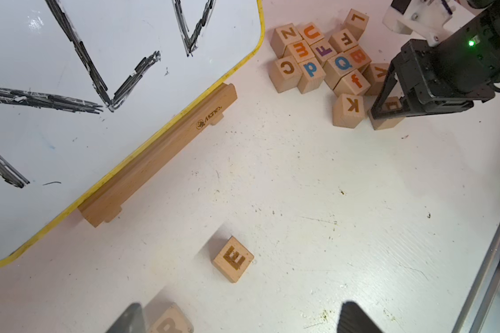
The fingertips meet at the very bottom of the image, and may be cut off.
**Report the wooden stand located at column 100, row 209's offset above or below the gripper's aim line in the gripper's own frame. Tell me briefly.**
Go 0.07 metres down.

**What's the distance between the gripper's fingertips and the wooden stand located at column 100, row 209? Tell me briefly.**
I'd put it at 0.21 metres.

